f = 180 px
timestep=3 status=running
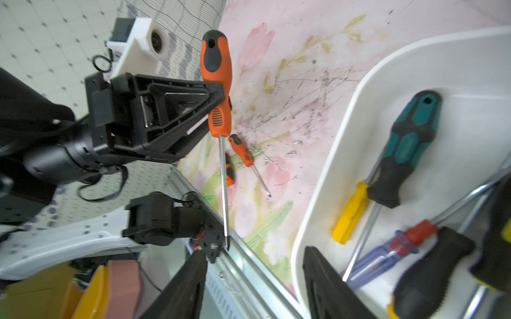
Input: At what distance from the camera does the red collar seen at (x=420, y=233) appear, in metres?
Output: about 0.156 m
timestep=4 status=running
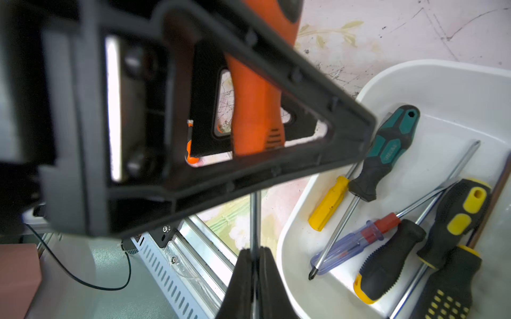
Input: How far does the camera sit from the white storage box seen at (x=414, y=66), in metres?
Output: about 0.168 m
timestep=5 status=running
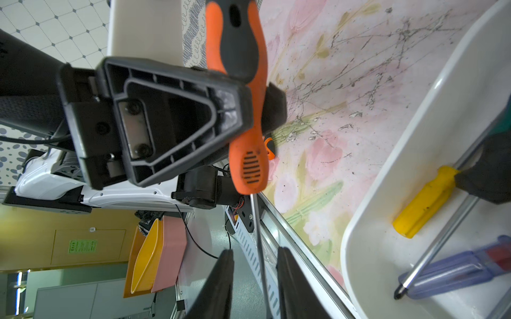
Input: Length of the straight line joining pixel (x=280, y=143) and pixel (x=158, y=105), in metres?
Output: about 0.286 m
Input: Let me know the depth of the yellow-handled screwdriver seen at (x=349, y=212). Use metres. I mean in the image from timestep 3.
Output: about 0.198 m
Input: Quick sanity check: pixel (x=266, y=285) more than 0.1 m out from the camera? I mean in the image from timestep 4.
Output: no
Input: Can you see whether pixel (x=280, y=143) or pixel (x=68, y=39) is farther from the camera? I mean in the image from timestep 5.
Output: pixel (x=68, y=39)
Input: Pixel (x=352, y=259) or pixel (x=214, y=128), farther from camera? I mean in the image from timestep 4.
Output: pixel (x=352, y=259)
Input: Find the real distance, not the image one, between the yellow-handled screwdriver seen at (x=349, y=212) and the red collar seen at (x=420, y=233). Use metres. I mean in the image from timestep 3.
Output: about 0.058 m
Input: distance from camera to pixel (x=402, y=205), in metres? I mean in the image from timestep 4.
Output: about 0.196 m
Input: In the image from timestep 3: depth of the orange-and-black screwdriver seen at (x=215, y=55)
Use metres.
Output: about 0.173 m
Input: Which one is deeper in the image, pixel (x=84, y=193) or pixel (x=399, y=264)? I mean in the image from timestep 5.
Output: pixel (x=84, y=193)
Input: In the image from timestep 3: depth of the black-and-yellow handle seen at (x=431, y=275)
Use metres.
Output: about 0.142 m
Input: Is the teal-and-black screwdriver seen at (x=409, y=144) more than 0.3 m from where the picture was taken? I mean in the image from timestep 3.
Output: no
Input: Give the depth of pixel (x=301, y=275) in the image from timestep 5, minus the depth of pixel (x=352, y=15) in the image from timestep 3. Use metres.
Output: -0.191 m
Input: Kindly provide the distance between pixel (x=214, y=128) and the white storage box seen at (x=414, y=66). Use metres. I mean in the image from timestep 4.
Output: about 0.195 m
